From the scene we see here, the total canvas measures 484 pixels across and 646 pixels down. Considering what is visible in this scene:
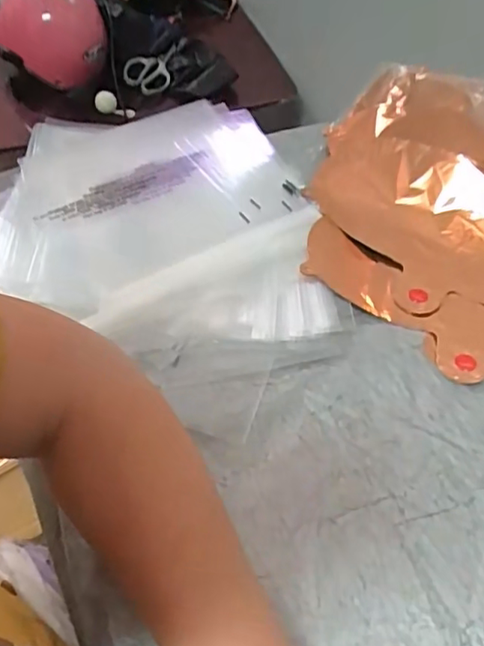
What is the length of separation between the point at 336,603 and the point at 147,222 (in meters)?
0.327

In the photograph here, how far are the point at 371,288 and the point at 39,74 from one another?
107.3 cm

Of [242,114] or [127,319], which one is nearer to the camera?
[127,319]

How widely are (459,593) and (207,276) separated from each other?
0.914ft

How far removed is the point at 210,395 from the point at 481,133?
49.5 cm

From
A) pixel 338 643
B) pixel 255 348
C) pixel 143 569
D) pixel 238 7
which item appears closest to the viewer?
pixel 143 569

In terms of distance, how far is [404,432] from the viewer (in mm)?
405

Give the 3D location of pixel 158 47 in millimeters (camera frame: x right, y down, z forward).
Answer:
(-202, -667, 1378)

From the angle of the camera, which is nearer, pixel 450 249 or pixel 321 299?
pixel 321 299

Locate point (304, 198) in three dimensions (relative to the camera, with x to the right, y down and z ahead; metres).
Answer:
(0.058, -0.115, 0.534)

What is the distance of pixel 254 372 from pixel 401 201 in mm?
232

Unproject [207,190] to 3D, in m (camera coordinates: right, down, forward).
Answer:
(-0.032, -0.121, 0.523)

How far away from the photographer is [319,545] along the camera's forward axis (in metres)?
0.352

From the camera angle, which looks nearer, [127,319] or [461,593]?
[461,593]

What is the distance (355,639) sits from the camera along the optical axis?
1.059ft

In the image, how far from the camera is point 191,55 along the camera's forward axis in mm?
1327

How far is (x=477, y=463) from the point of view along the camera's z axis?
0.393 m

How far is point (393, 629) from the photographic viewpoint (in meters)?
0.327

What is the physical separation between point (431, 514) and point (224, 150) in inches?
14.68

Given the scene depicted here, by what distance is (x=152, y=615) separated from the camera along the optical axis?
275 mm

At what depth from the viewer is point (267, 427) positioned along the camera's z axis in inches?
15.59

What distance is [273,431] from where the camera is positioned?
0.395 metres

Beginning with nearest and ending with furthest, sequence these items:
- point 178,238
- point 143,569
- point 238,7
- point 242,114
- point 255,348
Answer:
point 143,569
point 255,348
point 178,238
point 242,114
point 238,7
